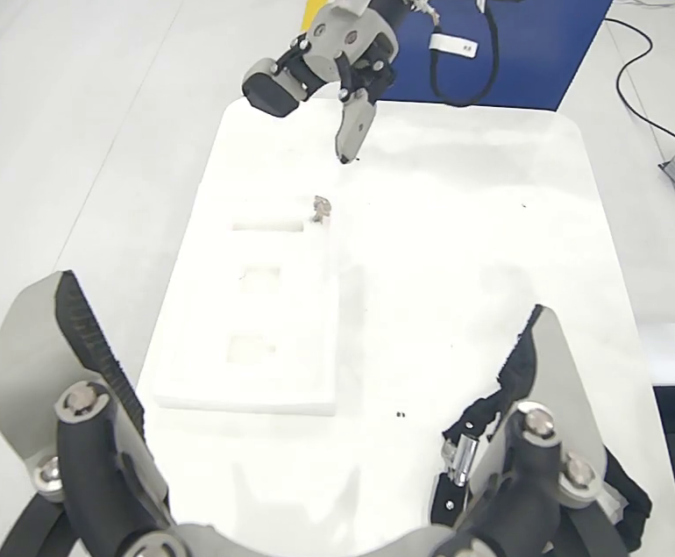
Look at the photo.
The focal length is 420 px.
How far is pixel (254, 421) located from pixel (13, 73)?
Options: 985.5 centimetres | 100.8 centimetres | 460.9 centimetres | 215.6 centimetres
215.6 centimetres
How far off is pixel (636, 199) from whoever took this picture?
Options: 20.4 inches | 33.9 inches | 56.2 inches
56.2 inches
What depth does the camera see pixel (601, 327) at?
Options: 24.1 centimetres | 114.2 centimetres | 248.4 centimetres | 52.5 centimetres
52.5 centimetres
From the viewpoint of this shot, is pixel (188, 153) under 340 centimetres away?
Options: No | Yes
Yes
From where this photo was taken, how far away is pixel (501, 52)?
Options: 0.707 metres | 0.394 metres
0.707 metres
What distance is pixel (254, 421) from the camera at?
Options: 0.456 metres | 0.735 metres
0.456 metres
